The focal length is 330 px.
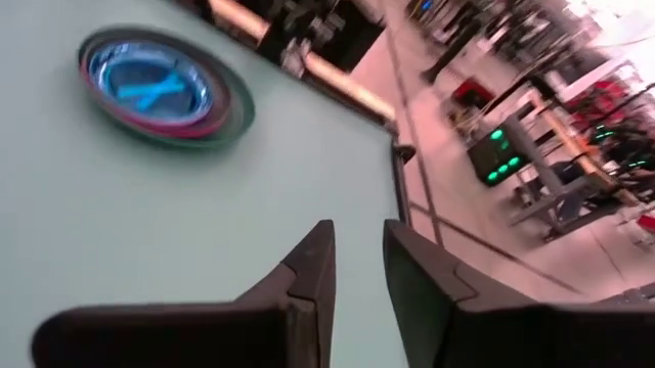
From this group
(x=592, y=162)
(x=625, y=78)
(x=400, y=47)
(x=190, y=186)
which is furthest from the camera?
(x=400, y=47)

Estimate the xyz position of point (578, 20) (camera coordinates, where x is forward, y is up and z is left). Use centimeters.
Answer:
(379.7, 188.4, -296.3)

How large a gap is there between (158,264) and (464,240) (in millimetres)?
2485

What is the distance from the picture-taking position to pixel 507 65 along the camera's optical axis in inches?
178.90

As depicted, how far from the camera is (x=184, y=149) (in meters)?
0.488

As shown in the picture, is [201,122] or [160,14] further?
[160,14]

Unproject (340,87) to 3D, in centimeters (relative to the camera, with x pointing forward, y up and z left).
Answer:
(86.0, 25.1, -5.1)

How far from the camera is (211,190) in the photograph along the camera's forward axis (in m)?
0.470

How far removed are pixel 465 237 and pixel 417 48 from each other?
11.761 feet

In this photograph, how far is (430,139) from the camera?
338.8cm

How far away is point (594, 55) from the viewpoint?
316.2 centimetres

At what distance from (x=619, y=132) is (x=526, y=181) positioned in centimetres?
83.1

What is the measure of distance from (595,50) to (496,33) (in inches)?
61.38

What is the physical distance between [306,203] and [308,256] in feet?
1.578

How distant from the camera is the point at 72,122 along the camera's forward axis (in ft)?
1.361

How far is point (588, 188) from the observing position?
8.941 feet

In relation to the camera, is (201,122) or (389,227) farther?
(201,122)

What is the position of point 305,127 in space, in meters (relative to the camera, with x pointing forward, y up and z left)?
(0.694, 0.120, 0.031)

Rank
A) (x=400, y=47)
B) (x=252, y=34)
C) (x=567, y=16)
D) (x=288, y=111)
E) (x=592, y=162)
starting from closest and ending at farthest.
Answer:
(x=288, y=111), (x=252, y=34), (x=592, y=162), (x=567, y=16), (x=400, y=47)

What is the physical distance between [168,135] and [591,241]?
5.108 metres

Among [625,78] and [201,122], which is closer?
[201,122]

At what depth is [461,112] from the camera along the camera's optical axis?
4.121 meters

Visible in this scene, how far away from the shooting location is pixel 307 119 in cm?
71.8
